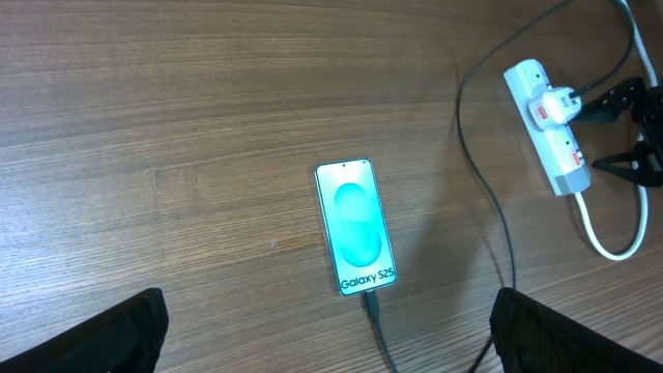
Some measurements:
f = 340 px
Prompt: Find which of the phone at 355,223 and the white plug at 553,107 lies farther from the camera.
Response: the white plug

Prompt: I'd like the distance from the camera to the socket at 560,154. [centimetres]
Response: 47.9 centimetres

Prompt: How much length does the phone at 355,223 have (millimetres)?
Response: 145 millimetres

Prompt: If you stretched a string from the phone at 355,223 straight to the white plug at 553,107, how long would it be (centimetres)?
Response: 31.8 centimetres

